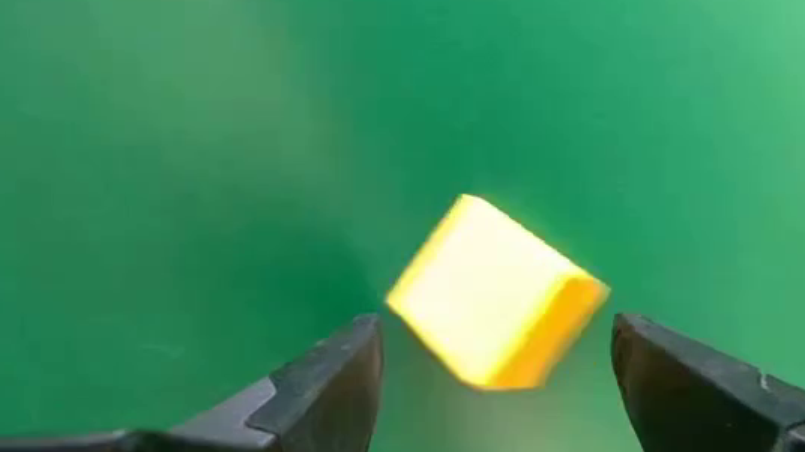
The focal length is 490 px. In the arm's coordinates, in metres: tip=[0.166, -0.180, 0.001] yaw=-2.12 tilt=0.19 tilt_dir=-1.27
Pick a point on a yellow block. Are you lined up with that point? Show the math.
Yellow block: pixel (493, 292)
Spot straight below the gripper: (507, 333)
Gap right in the image ~ -0.005 m
Gap up in the image ~ 0.011 m
Image right, in the arm's axes = (cos(yaw), sin(yaw)) = (cos(-2.12), sin(-2.12)) = (-0.522, -0.853)
Image up, in the arm's axes = (-sin(yaw), cos(yaw)) = (0.853, -0.522)
Move = gap right * image right + gap up * image up = -0.005 * (-0.522, -0.853) + 0.011 * (0.853, -0.522) = (0.012, -0.001) m
Target = tip + move = (0.166, -0.180) + (0.012, -0.001) = (0.178, -0.181) m
Length of the move = sqrt(0.012**2 + (-0.001)**2) = 0.012 m
Lined up (within 0.02 m)? 0.012 < 0.02, so yes
